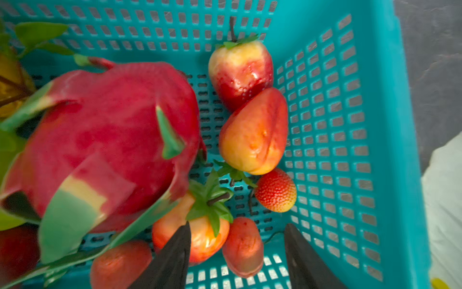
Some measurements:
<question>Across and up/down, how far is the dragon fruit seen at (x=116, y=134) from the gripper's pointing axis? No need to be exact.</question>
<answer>The alignment correction needed for the dragon fruit seen at (x=116, y=134) in the tool frame is 0.06 meters to the left and 0.06 meters up.</answer>
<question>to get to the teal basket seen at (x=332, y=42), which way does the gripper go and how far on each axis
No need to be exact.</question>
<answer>Looks like 0.08 meters to the right, 0.10 meters up and 0.08 meters forward.</answer>
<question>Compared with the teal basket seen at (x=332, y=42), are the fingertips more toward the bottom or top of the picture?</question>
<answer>The fingertips are closer to the bottom edge than the teal basket seen at (x=332, y=42).</answer>
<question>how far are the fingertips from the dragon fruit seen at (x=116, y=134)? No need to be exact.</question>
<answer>It measures 0.08 meters.</answer>
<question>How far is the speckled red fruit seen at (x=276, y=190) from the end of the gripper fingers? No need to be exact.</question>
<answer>Looks like 0.07 meters.</answer>
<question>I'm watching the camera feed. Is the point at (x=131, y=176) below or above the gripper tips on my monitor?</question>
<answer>In the image, the point at (x=131, y=176) is above the gripper tips.</answer>
